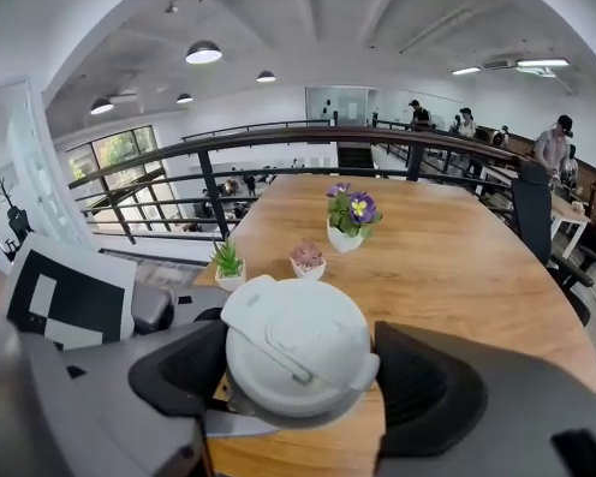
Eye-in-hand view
How far into the scene is the spot at pixel (x=298, y=209), counting from the camera?
=> Roughly 22.9 inches.
How far does the camera sit from the spot at pixel (x=231, y=327)?
=> Roughly 3.0 inches.
Of the spot at pixel (x=315, y=373) and the spot at pixel (x=304, y=261), which has the smaller depth?
=> The spot at pixel (x=315, y=373).
